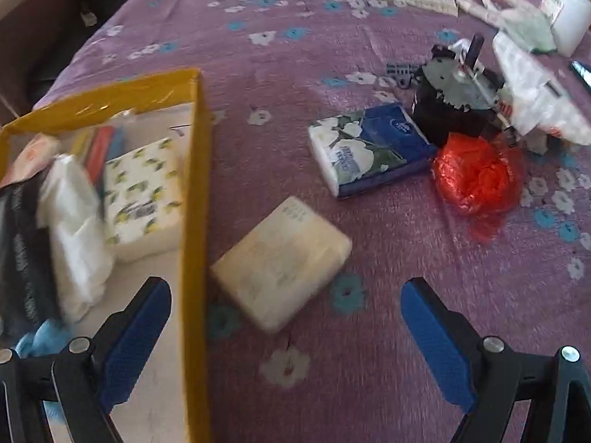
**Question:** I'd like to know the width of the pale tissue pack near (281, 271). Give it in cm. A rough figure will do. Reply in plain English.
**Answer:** The real-world width of the pale tissue pack near (281, 271) is close to 6 centimetres.

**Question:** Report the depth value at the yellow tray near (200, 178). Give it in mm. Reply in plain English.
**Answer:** Along the camera's viewing axis, the yellow tray near (200, 178) is 178 millimetres out.

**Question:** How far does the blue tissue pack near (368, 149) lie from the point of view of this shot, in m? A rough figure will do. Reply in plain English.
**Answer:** Measured from the camera, the blue tissue pack near (368, 149) is 0.18 metres away.

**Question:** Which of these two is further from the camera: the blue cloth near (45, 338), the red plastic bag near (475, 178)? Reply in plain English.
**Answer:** Of the blue cloth near (45, 338) and the red plastic bag near (475, 178), the one with the larger depth is the red plastic bag.

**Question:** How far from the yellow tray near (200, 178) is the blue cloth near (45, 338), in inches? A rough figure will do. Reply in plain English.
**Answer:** The yellow tray near (200, 178) lies at a distance from the blue cloth near (45, 338) of about 5 inches.

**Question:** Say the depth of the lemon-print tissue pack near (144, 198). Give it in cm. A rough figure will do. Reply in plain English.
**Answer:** The camera sees the lemon-print tissue pack near (144, 198) at a depth of 17 centimetres.

